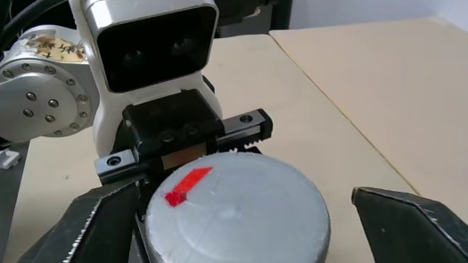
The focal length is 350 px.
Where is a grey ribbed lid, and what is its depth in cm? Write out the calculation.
Position in the image: (239, 249)
Edges: (147, 234), (329, 234)
Apparent size = 329 − 147 = 182 px
Physical size ≈ 4.6 cm
Depth = focal length × physical size ÷ apparent size = 350 × 4.6 ÷ 182 = 8.8 cm
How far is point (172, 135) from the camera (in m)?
0.138
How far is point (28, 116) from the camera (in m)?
0.208
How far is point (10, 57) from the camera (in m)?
0.188
